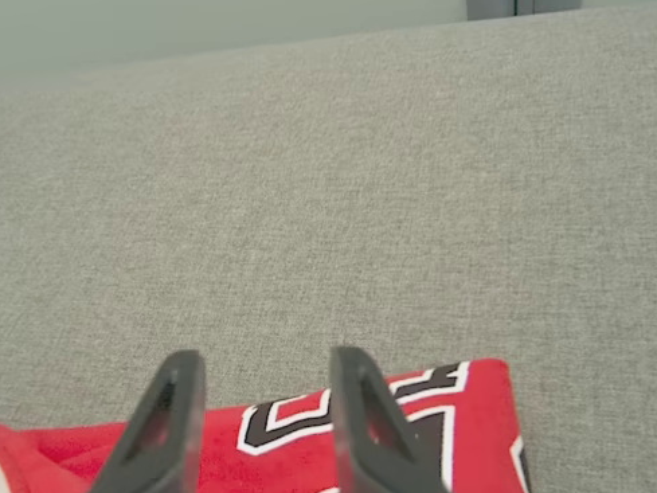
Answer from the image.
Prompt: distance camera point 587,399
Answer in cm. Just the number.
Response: 20.2

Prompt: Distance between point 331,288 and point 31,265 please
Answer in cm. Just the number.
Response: 14.7

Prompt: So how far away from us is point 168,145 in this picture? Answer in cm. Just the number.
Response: 34.4

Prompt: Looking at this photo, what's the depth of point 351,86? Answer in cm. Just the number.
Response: 35.3

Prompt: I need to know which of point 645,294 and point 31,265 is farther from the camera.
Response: point 31,265

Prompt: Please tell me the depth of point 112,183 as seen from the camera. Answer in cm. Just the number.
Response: 32.9

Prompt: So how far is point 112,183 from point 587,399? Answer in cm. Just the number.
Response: 23.8

